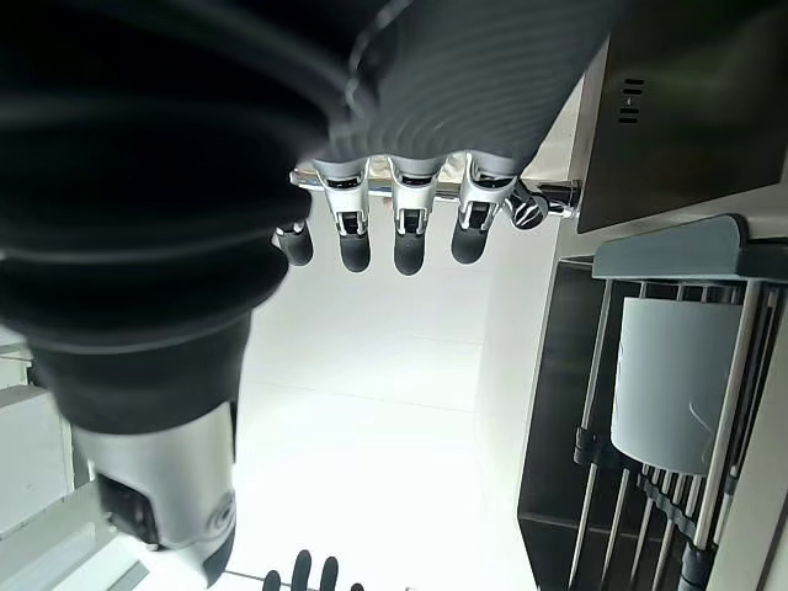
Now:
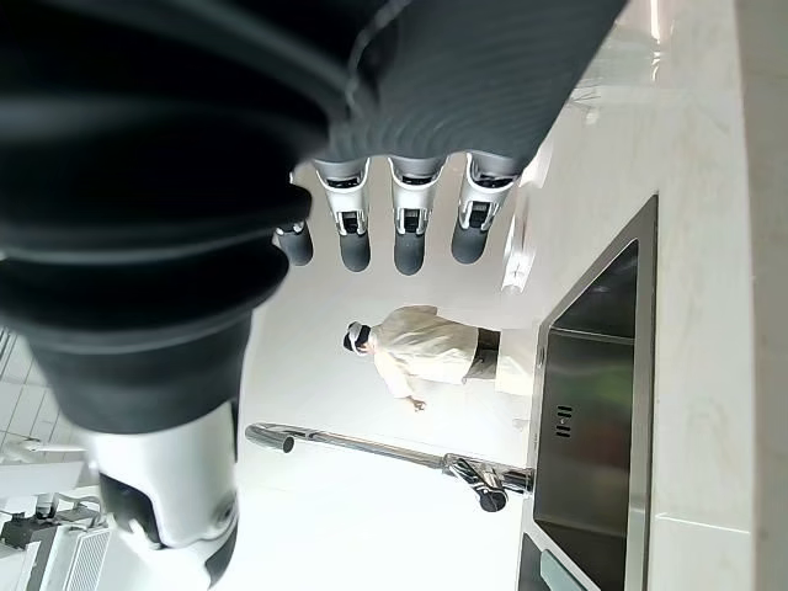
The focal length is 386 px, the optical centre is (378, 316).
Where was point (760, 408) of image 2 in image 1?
out of view
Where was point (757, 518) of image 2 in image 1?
out of view
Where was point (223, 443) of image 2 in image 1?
on the gripper
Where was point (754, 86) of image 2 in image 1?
out of view
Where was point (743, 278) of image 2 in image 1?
out of view
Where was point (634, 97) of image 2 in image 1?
out of view
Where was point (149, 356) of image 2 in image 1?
on the gripper
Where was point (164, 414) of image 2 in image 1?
on the gripper
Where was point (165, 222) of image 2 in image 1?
on the gripper
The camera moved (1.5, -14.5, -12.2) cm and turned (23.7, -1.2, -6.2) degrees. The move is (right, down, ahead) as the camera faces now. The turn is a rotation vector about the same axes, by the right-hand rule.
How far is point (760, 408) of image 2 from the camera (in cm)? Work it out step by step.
Same point in image 1: out of view, so can't triangulate
Depth by eye ≈ 19.2 cm
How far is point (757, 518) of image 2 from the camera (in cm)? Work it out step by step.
Same point in image 1: out of view, so can't triangulate
Depth by eye ≈ 18.1 cm
